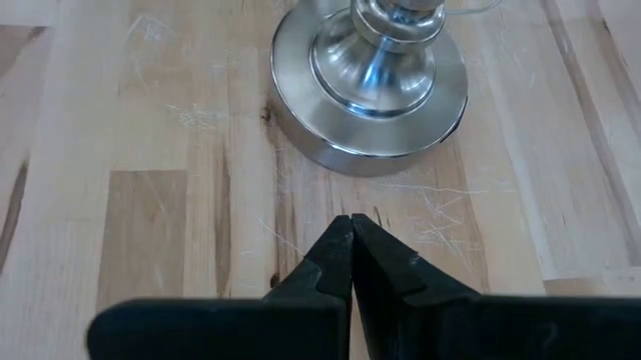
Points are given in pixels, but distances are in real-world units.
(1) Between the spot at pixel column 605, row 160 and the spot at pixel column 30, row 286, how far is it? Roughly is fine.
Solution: about 15 in
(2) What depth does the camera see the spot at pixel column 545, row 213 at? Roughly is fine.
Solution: about 9 in
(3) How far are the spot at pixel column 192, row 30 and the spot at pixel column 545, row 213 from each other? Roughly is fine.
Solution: about 11 in
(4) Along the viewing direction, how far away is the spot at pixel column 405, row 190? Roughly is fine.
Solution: about 8 in
